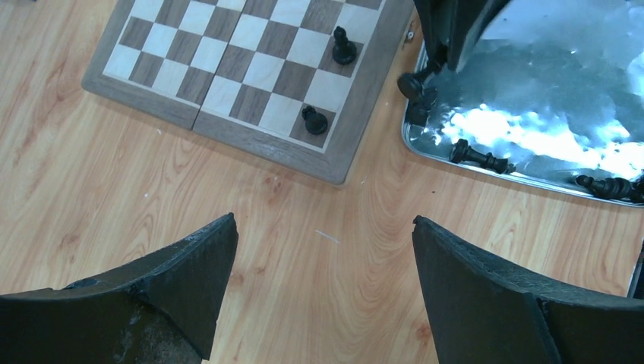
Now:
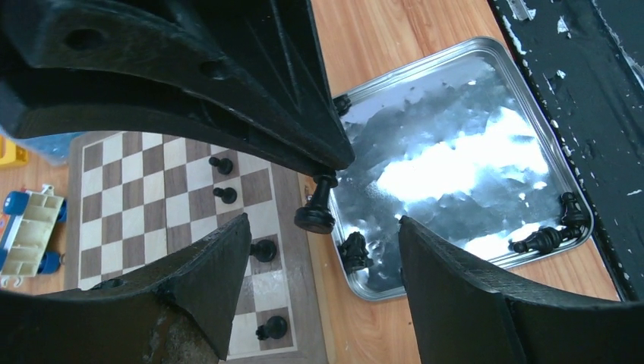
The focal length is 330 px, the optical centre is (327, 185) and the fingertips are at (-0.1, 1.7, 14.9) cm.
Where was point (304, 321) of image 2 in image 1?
[345, 134]
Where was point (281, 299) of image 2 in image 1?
[333, 104]
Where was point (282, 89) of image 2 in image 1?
out of view
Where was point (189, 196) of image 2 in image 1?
out of view
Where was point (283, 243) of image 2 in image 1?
[366, 55]
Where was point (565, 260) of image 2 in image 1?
[611, 215]
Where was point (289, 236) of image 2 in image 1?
[375, 52]
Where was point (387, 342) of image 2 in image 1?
[402, 196]
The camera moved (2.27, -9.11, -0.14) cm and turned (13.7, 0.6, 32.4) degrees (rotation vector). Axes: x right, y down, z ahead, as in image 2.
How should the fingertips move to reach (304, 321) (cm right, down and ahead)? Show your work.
Same point in image 1: (345, 134)
Lens distortion: small
Corrected for the turn = (345, 134) rotated by (-13.7, -0.6, -32.4) degrees = (333, 209)
Shift in y = 209 - 321 = -112 px
Pixels from centre = 209 - 185 = 24 px
Depth = (focal length × move down - pixels from centre × move ahead) / shift = (330 × (-9.11) - 24 × (-0.14)) / (-112) = (-3006.3 - (-3.36)) / (-112) = -3002.94 / (-112) = 26.8 cm
Right of the camera = (x - centre x) × depth / focal length = (304 - 327) × 26.8 / 330 = -1.9 cm
Down from the camera = (y - centre y) × depth / focal length = (321 - 185) × 26.8 / 330 = 11.0 cm
Offset = (right, down, depth) - fingertips = (-1.9, 11.0, 26.8) - (-0.1, 1.7, 14.9) = (-1.8, 9.3, 11.9) cm
If I closed now, would that point be between the fingertips? no
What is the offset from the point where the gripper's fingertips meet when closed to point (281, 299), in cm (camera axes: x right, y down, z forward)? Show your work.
Same point in image 1: (333, 104)
Lens distortion: small
Corrected for the turn = (333, 104) rotated by (-13.7, -0.6, -32.4) degrees = (308, 190)
Shift in y = 190 - 299 = -109 px
Pixels from centre = 190 - 185 = 5 px
Depth = (focal length × move down - pixels from centre × move ahead) / shift = (330 × (-9.11) - 5 × (-0.14)) / (-109) = (-3006.3 - (-0.7)) / (-109) = -3005.6 / (-109) = 27.6 cm
Right of the camera ≈ -3.9 cm
Down from the camera ≈ 9.7 cm
Offset = (right, down, depth) - fingertips = (-3.9, 9.7, 27.6) - (-0.1, 1.7, 14.9) = (-3.8, 8.0, 12.7) cm
If I closed now, would that point be between the fingertips? no
